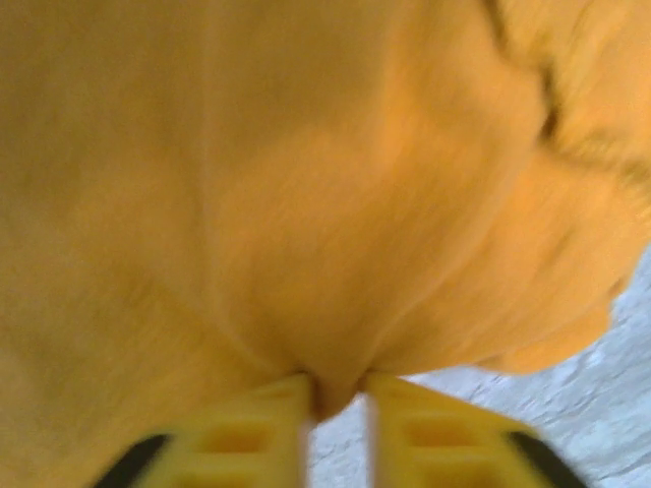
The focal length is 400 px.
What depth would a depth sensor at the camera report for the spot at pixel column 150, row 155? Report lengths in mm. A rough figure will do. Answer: Close to 88 millimeters.
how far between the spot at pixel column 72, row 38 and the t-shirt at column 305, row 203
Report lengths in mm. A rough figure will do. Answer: My estimate is 60 millimeters.
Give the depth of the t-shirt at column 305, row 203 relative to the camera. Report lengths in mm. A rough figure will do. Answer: I'd say 83 millimeters.
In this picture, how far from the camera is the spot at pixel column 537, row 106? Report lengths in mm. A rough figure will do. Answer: Maybe 90 millimeters.
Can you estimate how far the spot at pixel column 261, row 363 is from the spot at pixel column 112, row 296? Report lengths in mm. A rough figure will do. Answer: That's roughly 39 millimeters.
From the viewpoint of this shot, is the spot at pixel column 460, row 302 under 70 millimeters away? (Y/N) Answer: N
